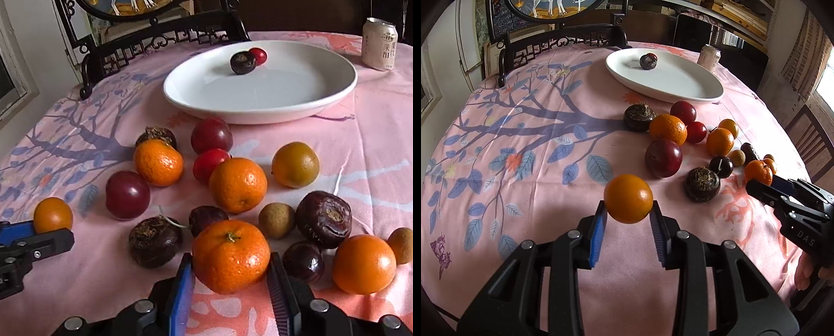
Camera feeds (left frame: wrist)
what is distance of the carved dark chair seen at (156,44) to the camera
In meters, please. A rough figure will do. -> about 0.52 m
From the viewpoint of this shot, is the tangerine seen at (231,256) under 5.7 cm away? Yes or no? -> no
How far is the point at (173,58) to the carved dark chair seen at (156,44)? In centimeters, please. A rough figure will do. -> about 5 cm
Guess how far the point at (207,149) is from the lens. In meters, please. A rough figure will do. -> about 0.22 m
